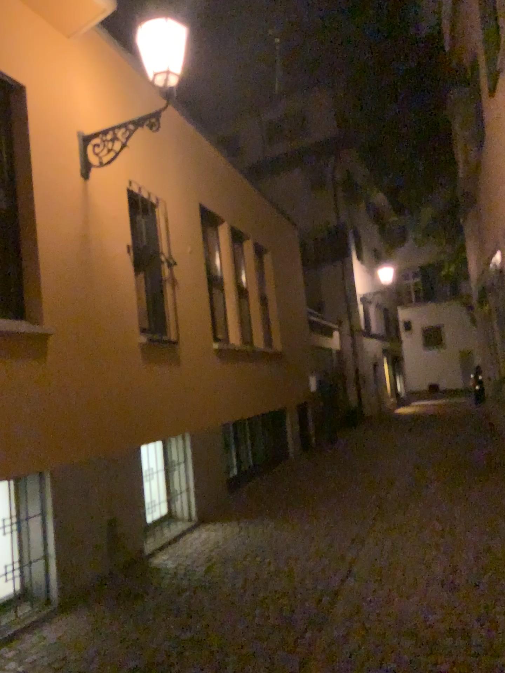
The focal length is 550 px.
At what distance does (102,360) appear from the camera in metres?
4.90

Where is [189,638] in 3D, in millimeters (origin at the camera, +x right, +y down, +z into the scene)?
(-391, 1957, 3486)

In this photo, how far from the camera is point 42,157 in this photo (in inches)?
183

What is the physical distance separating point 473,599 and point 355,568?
107cm

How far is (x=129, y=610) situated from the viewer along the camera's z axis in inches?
150

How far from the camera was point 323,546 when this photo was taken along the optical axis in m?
4.88

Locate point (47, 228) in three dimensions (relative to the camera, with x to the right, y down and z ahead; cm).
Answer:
(-168, -83, 454)

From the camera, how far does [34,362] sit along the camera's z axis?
4.14 metres

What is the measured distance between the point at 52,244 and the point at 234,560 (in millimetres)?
3025

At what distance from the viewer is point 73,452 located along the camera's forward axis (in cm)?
442

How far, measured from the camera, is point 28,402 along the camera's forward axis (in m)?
4.07

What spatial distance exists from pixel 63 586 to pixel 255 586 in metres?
1.46

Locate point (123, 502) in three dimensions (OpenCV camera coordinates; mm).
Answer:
(-1141, 1546, 4930)

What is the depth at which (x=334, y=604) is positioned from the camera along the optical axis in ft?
12.1

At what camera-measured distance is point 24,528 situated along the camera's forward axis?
396cm
